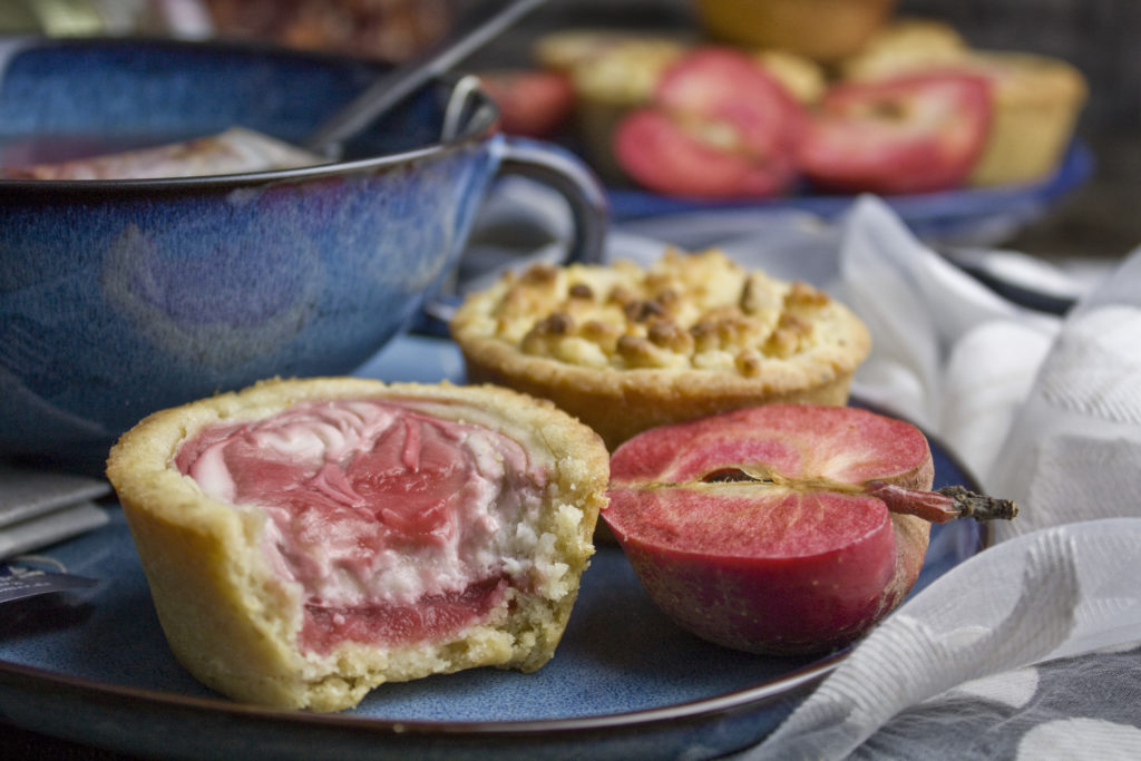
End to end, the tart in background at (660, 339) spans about 7.5 centimeters.
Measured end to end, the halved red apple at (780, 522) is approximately 6.1 centimeters.
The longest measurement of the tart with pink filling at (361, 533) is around 6.8 centimeters.
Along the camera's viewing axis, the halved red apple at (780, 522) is 26.8 centimeters out.
